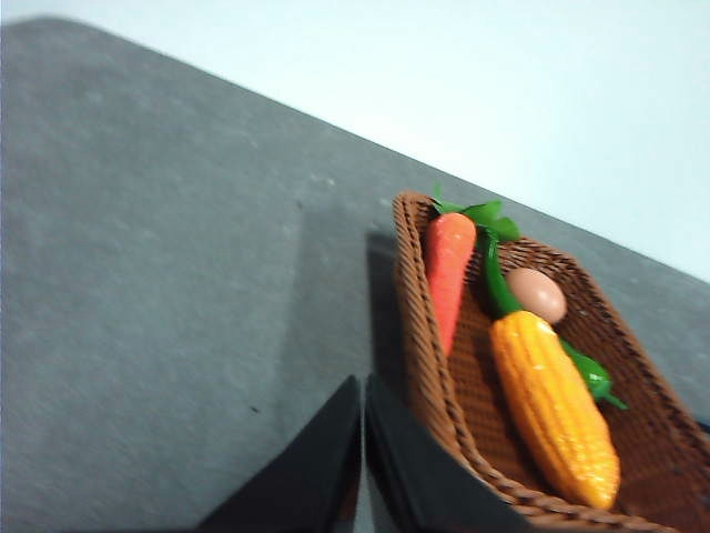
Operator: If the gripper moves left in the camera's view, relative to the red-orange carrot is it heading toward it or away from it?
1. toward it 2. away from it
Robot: 2
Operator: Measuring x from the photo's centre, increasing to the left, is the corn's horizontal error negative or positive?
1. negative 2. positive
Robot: 1
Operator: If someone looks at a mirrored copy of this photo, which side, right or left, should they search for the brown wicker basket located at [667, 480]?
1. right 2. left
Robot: 2
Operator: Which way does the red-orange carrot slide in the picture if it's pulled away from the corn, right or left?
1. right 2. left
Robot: 2
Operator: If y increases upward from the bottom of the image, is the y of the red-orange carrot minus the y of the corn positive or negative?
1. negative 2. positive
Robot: 2
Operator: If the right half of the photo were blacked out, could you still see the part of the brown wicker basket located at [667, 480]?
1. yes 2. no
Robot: 2
